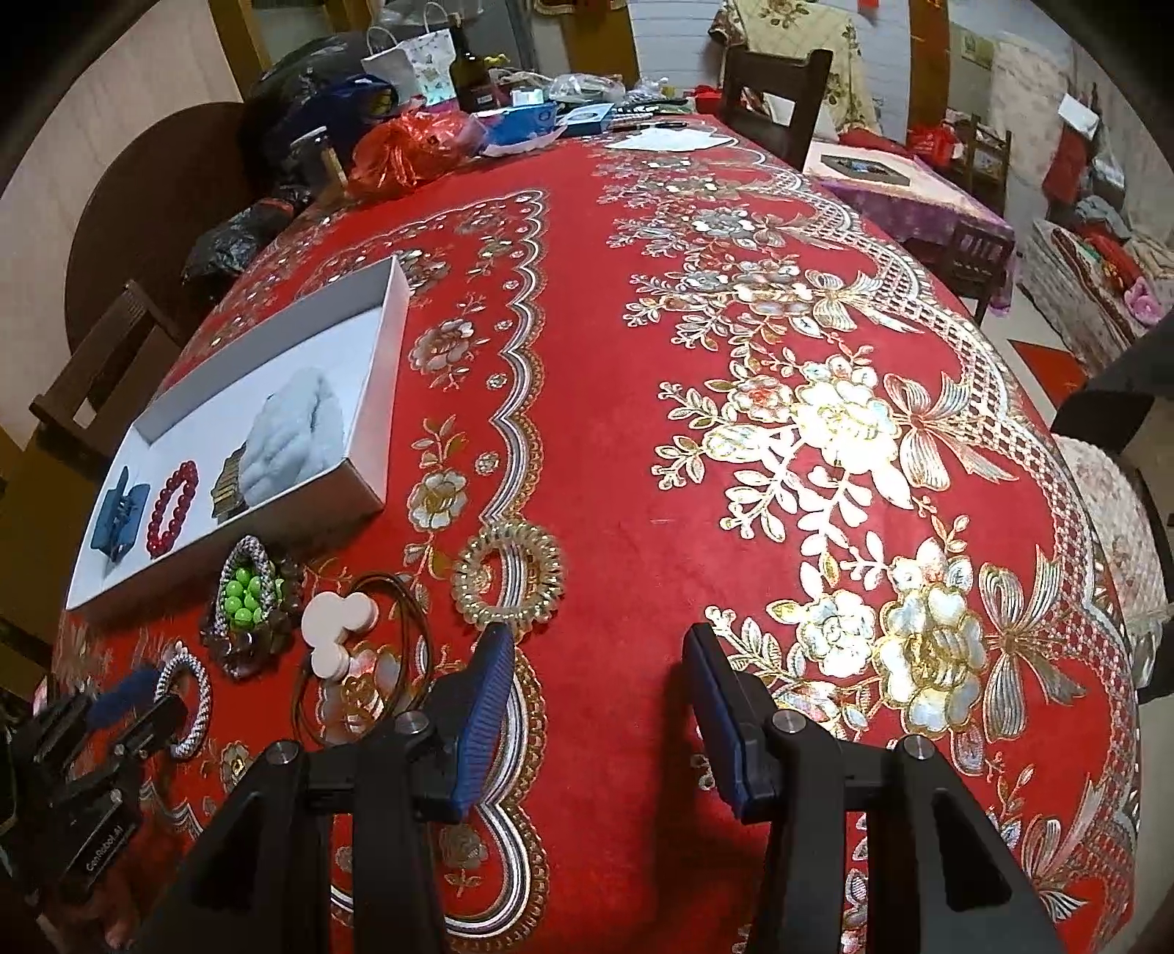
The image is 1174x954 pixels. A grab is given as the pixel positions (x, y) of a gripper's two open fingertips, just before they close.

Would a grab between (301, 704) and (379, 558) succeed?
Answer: Yes

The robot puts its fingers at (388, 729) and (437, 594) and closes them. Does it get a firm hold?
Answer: No

